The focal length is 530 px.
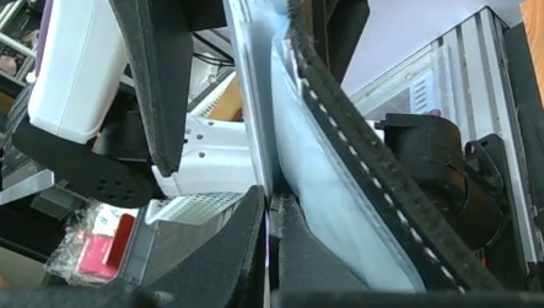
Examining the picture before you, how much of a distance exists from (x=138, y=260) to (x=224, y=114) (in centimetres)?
290.2

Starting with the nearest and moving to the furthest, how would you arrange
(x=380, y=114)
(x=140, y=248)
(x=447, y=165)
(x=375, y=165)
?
(x=375, y=165) < (x=447, y=165) < (x=380, y=114) < (x=140, y=248)

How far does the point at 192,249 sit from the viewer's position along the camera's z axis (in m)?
3.122

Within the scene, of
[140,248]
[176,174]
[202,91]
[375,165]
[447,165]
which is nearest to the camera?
[375,165]

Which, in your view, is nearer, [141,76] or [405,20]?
[141,76]

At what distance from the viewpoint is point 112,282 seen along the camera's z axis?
135.07 inches

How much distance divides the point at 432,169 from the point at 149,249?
348.6 cm

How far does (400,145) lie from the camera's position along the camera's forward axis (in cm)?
43.1

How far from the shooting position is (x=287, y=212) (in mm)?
117

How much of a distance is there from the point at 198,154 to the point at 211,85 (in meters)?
0.580

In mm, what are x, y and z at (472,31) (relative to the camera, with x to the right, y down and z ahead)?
(259, -159, 665)

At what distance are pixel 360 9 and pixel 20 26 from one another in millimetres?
4651

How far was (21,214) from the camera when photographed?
170.63 inches

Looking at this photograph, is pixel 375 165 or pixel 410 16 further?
pixel 410 16

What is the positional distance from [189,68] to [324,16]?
0.187 feet

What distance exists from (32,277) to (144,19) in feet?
14.931

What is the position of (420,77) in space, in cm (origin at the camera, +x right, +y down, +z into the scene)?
(20.2, -10.4, 70.5)

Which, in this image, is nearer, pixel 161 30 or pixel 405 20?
pixel 161 30

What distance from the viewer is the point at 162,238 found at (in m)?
3.598

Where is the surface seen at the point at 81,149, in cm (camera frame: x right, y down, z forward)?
(-15.5, -0.5, 43.8)

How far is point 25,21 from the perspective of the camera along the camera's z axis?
4.288m

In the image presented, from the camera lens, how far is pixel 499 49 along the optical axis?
62.2 cm

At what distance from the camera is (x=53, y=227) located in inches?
175.61
